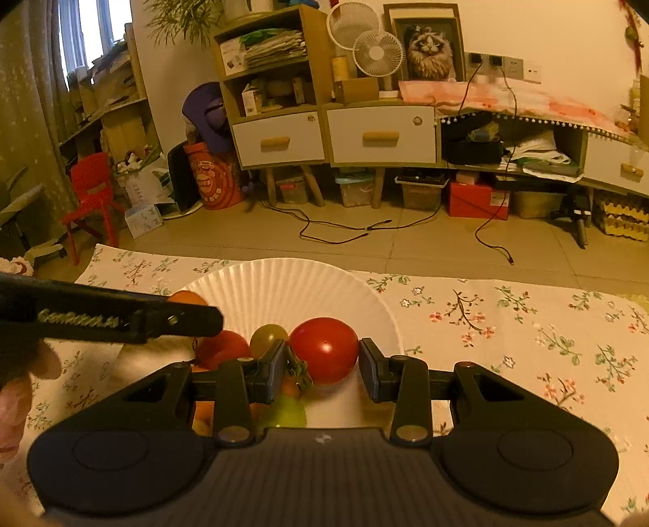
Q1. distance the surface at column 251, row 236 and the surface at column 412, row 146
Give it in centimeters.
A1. 67.1

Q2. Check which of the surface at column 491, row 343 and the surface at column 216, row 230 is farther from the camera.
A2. surface at column 216, row 230

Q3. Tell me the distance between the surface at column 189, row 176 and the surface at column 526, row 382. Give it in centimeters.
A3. 153.1

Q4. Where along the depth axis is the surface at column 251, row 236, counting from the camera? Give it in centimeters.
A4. 112.2

